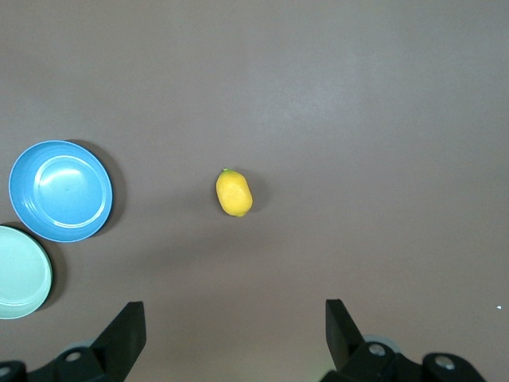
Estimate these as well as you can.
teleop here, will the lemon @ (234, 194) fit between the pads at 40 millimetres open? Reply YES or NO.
NO
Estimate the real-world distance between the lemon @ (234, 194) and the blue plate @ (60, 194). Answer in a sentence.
They're about 347 millimetres apart.
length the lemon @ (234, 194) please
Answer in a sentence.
It measures roughly 91 millimetres.
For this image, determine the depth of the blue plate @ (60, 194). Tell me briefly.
About 595 millimetres from the camera.
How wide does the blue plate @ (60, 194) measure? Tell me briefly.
Around 192 millimetres across.
